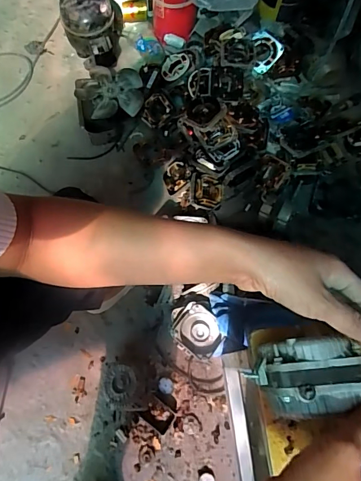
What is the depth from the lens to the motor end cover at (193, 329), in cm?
73.8
